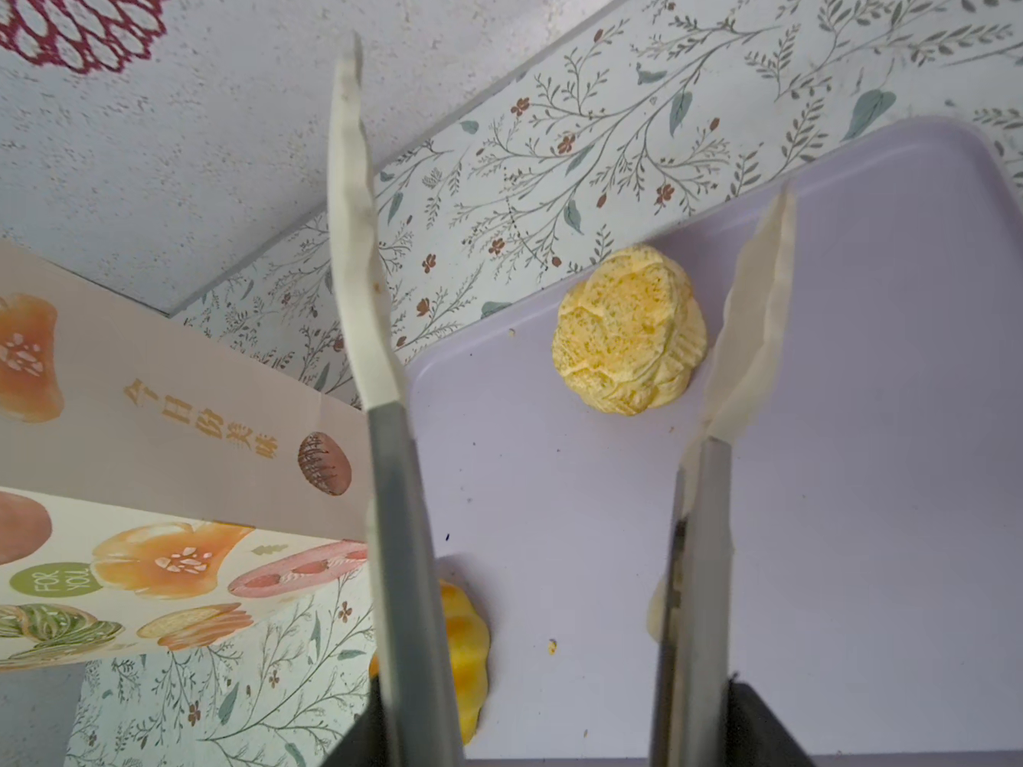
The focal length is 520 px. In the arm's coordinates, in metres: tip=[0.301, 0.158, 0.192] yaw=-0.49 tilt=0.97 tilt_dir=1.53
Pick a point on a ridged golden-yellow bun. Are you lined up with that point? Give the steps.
Ridged golden-yellow bun: at (629, 347)
Spot straight below the gripper: (564, 713)
Offset right in the image ~ -0.036 m, ignoring height (the point only appears right of the landing spot because of the viewpoint)
Offset up in the image ~ 0.136 m
Image right, in the arm's axes = (cos(yaw), sin(yaw)) = (cos(-0.49), sin(-0.49)) = (0.882, -0.471)
Image up, in the arm's axes = (-sin(yaw), cos(yaw)) = (0.471, 0.882)
Move = offset right * image right + offset up * image up = -0.036 * (0.882, -0.471) + 0.136 * (0.471, 0.882) = (0.032, 0.137) m
Target = tip + move = (0.301, 0.158) + (0.032, 0.137) = (0.333, 0.295) m
Length of the move = sqrt(0.032**2 + 0.137**2) = 0.141 m
Lined up (within 0.02 m)? 0.141 >= 0.02, so no
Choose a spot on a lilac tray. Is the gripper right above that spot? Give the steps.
Lilac tray: at (991, 625)
Spot straight below the gripper: (564, 713)
Offset right in the image ~ 0.083 m
Offset up in the image ~ 0.014 m
Image right, in the arm's axes = (cos(yaw), sin(yaw)) = (cos(-0.49), sin(-0.49)) = (0.882, -0.471)
Image up, in the arm's axes = (-sin(yaw), cos(yaw)) = (0.471, 0.882)
Move = offset right * image right + offset up * image up = 0.083 * (0.882, -0.471) + 0.014 * (0.471, 0.882) = (0.080, -0.027) m
Target = tip + move = (0.301, 0.158) + (0.080, -0.027) = (0.381, 0.131) m
Length of the move = sqrt(0.080**2 + (-0.027)**2) = 0.084 m
Lined up (within 0.02 m)? 0.084 >= 0.02, so no
